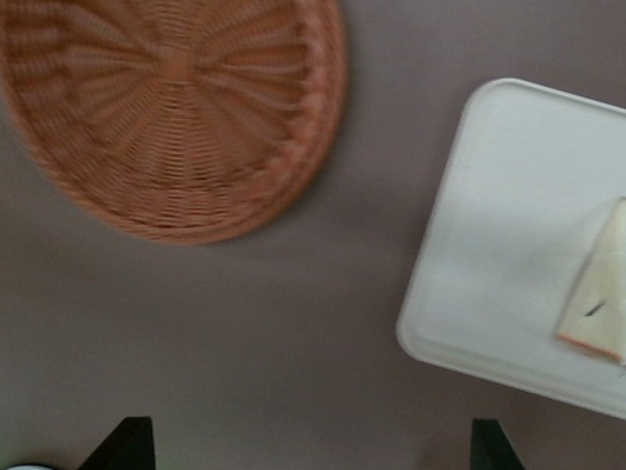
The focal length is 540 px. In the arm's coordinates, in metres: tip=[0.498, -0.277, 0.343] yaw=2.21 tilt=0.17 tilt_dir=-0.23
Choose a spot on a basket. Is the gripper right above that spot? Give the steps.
Basket: at (172, 55)
Going straight down, the gripper lands at: (391, 205)
Gap right in the picture ≈ -0.186 m
Gap up in the picture ≈ 0.131 m
Picture right, in the arm's axes = (cos(yaw), sin(yaw)) = (cos(2.21), sin(2.21)) = (-0.597, 0.803)
Picture up, in the arm's axes = (-sin(yaw), cos(yaw)) = (-0.803, -0.597)
Move = gap right × picture right + gap up × picture up = -0.186 × (-0.597, 0.803) + 0.131 × (-0.803, -0.597) = (0.006, -0.228) m
Target = tip + move = (0.498, -0.277) + (0.006, -0.228) = (0.504, -0.505) m
Length of the move = √(0.006² + (-0.228)²) = 0.228 m
Lined up (within 0.02 m)? 0.228 ≥ 0.02, so no
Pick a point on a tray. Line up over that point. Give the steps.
Tray: at (544, 158)
Going straight down, the gripper lands at: (391, 205)
Gap right in the picture ≈ 0.130 m
Gap up in the picture ≈ 0.042 m
Picture right, in the arm's axes = (cos(yaw), sin(yaw)) = (cos(2.21), sin(2.21)) = (-0.597, 0.803)
Picture up, in the arm's axes = (-sin(yaw), cos(yaw)) = (-0.803, -0.597)
Move = gap right × picture right + gap up × picture up = 0.130 × (-0.597, 0.803) + 0.042 × (-0.803, -0.597) = (-0.111, 0.079) m
Target = tip + move = (0.498, -0.277) + (-0.111, 0.079) = (0.387, -0.198) m
Length of the move = √((-0.111)² + 0.079²) = 0.136 m
Lined up to begin with (within 0.02 m)? 0.136 ≥ 0.02, so no
